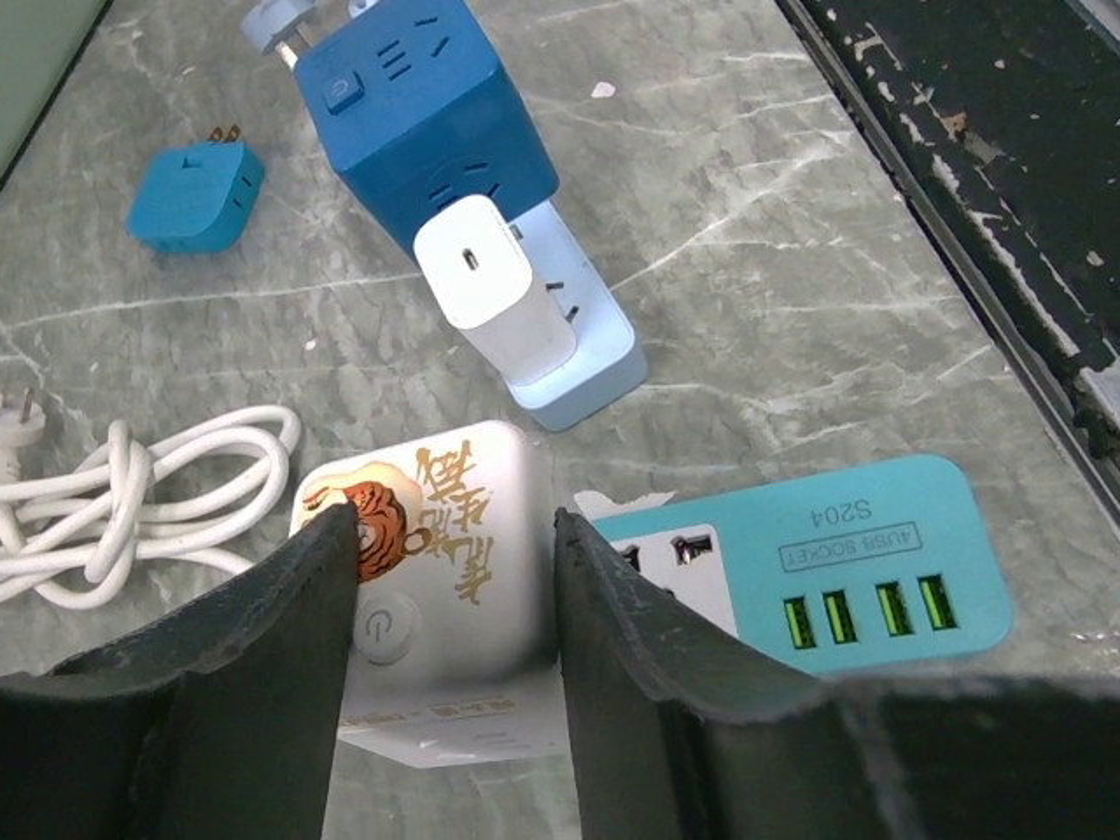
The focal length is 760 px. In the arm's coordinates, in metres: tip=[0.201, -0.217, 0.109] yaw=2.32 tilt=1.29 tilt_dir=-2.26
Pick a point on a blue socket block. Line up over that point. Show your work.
Blue socket block: pixel (431, 140)
Where the gripper would land: (462, 513)
Error right in the picture ≈ -0.027 m
Error up in the picture ≈ 0.124 m
Picture right, in the arm's axes = (cos(yaw), sin(yaw)) = (cos(2.32), sin(2.32)) = (-0.681, 0.732)
Picture up, in the arm's axes = (-sin(yaw), cos(yaw)) = (-0.732, -0.681)
Move = error right * picture right + error up * picture up = -0.027 * (-0.681, 0.732) + 0.124 * (-0.732, -0.681) = (-0.072, -0.104) m
Target = tip + move = (0.201, -0.217) + (-0.072, -0.104) = (0.129, -0.321) m
Length of the move = sqrt((-0.072)^2 + (-0.104)^2) = 0.126 m
Lined up before moving (within 0.02 m)? 0.126 >= 0.02, so no
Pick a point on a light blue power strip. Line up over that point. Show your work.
Light blue power strip: pixel (847, 552)
Where the gripper would land: (462, 513)
Error right in the picture ≈ 0.070 m
Error up in the picture ≈ 0.002 m
Picture right, in the arm's axes = (cos(yaw), sin(yaw)) = (cos(2.32), sin(2.32)) = (-0.681, 0.732)
Picture up, in the arm's axes = (-sin(yaw), cos(yaw)) = (-0.732, -0.681)
Move = error right * picture right + error up * picture up = 0.070 * (-0.681, 0.732) + 0.002 * (-0.732, -0.681) = (-0.049, 0.050) m
Target = tip + move = (0.201, -0.217) + (-0.049, 0.050) = (0.152, -0.167) m
Length of the move = sqrt((-0.049)^2 + 0.050^2) = 0.070 m
Lined up before moving (within 0.02 m)? 0.070 >= 0.02, so no
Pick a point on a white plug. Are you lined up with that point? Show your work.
White plug: pixel (497, 305)
Where the gripper would land: (462, 513)
Error right in the picture ≈ -0.009 m (measured in the arm's xy plane; from this camera angle, the point appears right of the landing spot)
Error up in the picture ≈ 0.068 m
Picture right, in the arm's axes = (cos(yaw), sin(yaw)) = (cos(2.32), sin(2.32)) = (-0.681, 0.732)
Picture up, in the arm's axes = (-sin(yaw), cos(yaw)) = (-0.732, -0.681)
Move = error right * picture right + error up * picture up = -0.009 * (-0.681, 0.732) + 0.068 * (-0.732, -0.681) = (-0.044, -0.053) m
Target = tip + move = (0.201, -0.217) + (-0.044, -0.053) = (0.157, -0.270) m
Length of the move = sqrt((-0.044)^2 + (-0.053)^2) = 0.069 m
Lined up (within 0.02 m)? 0.069 >= 0.02, so no
